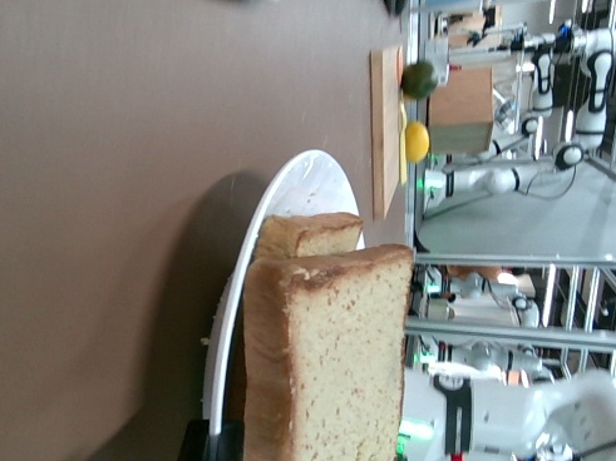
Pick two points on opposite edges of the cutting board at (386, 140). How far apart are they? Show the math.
True size ≈ 24.2 cm
Edges: (386, 49), (386, 213)
Size in the image = 213 - 49 = 164 px
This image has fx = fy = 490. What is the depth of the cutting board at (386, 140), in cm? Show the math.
Distance from the camera = focal length * true size / size in the image = 490 * 24.2 / 164 = 72.3 cm
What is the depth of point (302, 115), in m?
0.348
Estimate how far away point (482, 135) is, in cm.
264.0
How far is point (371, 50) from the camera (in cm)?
65.2
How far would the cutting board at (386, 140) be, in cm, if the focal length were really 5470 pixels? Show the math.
Distance from the camera = focal length * true size / size in the image = 5470 * 24.2 / 164 = 807.2 cm
